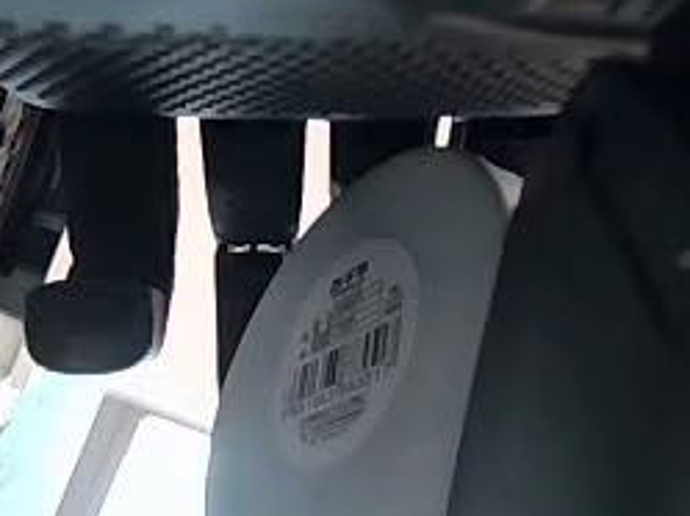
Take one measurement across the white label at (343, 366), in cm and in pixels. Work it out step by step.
Physical size: about 2.7 cm
Endpoints: (310, 466), (384, 243)
Size in pixels = sqrt((384 - 310)^2 + (466 - 243)^2) = 235 px
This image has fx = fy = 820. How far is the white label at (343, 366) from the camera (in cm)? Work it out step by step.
Depth = focal length * physical size / size in pixels = 820 * 2.7 / 235 = 9.4 cm
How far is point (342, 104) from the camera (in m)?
0.095
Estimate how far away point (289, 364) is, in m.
0.105
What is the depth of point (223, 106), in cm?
10.2
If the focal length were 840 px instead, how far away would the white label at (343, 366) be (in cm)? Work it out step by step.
Depth = focal length * physical size / size in pixels = 840 * 2.7 / 235 = 9.7 cm
